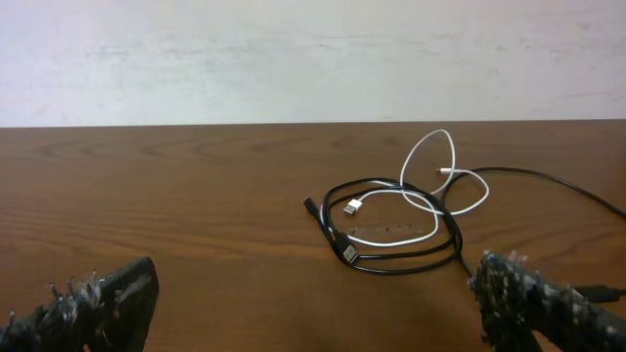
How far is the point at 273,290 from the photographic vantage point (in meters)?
0.290

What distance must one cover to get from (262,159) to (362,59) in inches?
9.61

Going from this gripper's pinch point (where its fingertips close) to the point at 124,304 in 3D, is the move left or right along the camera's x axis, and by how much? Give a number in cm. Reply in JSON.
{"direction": "left", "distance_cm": 4.8}

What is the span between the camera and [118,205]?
0.410m

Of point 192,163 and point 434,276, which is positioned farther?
point 192,163

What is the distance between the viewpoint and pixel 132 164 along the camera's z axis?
1.639 feet

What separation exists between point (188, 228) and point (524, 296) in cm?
35.3

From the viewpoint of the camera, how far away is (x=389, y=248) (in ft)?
1.077

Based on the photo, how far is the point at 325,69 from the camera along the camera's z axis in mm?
554

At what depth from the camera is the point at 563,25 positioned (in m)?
0.509

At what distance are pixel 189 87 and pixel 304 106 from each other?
0.217 metres

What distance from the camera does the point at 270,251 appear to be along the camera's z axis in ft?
1.091

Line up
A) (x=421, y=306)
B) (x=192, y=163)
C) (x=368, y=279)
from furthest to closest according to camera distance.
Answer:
(x=192, y=163)
(x=368, y=279)
(x=421, y=306)

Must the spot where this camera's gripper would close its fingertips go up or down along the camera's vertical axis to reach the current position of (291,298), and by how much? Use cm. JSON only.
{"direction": "down", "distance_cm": 7.6}

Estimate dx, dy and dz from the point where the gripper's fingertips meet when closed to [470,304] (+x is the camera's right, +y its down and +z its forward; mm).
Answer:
(138, 76, 175)

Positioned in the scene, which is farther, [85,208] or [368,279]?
[85,208]

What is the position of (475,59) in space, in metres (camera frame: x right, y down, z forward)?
(0.283, -0.198, 0.539)

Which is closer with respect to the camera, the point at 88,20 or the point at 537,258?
the point at 537,258

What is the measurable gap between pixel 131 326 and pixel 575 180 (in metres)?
0.522

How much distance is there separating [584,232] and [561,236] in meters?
0.027

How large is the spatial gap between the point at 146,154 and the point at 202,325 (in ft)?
1.175

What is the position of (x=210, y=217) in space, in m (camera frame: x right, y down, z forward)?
(-0.120, 0.052, 0.383)

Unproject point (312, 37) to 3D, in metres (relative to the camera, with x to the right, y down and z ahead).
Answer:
(0.004, -0.228, 0.528)

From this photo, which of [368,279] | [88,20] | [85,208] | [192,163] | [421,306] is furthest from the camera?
[88,20]

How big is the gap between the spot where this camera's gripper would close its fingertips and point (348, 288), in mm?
209

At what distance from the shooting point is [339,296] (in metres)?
0.282

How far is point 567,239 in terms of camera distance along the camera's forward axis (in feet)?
1.080
